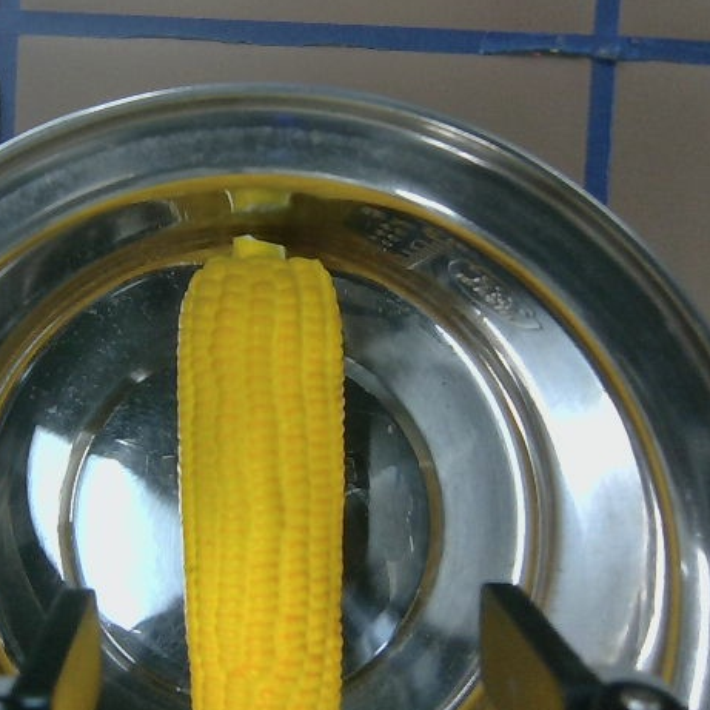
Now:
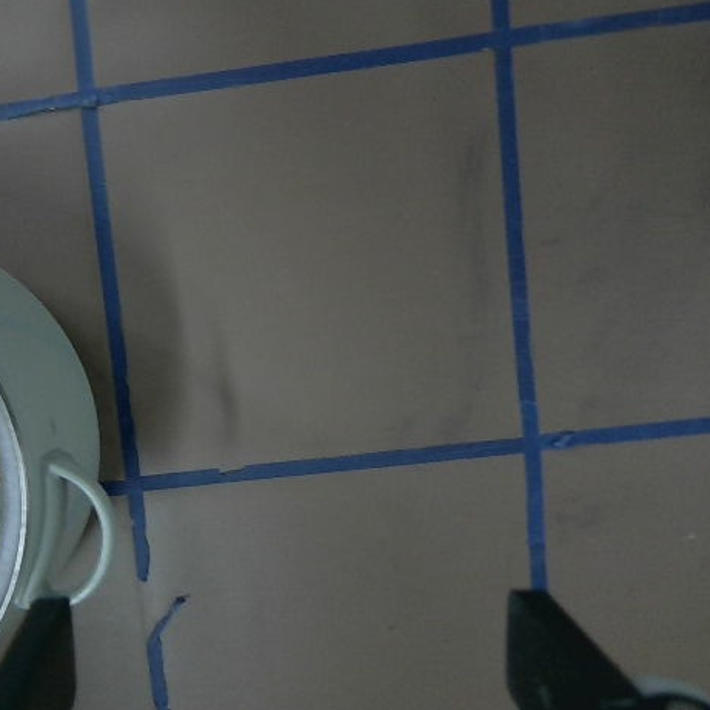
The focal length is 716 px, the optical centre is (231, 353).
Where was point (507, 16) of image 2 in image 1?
out of view
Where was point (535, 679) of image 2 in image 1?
on the gripper
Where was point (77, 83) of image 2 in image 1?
[594, 24]
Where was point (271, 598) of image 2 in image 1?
out of view
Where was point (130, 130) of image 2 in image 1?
[659, 103]
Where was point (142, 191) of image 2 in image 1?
[660, 194]
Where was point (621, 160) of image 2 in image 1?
out of view
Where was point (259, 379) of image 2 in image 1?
out of view
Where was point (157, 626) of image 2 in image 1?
out of view
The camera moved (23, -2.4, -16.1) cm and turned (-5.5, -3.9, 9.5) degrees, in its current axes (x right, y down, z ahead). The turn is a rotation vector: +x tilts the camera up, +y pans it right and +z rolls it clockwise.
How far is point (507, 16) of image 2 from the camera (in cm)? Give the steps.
Same point in image 1: out of view, so can't triangulate
Estimated depth ~ 40.3 cm
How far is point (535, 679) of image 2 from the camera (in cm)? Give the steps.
Same point in image 1: it moves with the camera, so can't triangulate
Estimated depth ~ 13.2 cm
